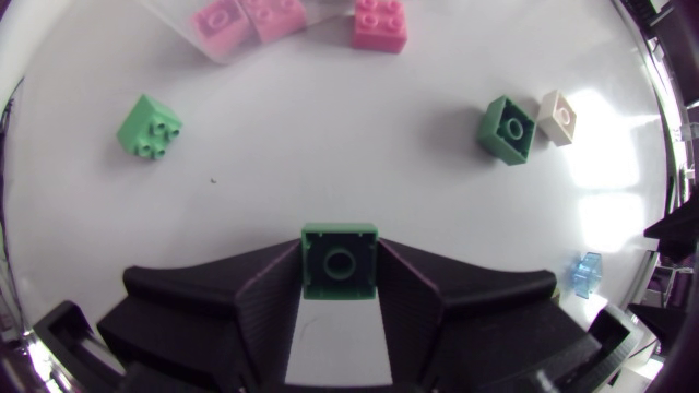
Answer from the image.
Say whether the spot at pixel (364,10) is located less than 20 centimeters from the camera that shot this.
Yes.
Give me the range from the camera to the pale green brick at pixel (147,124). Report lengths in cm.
10.6 centimeters.
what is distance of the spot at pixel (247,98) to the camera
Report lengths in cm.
13.8 centimeters.
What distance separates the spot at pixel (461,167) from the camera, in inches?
5.5 inches.
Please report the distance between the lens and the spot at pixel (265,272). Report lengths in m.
0.060 meters.
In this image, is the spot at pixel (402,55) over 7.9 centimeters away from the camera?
Yes.
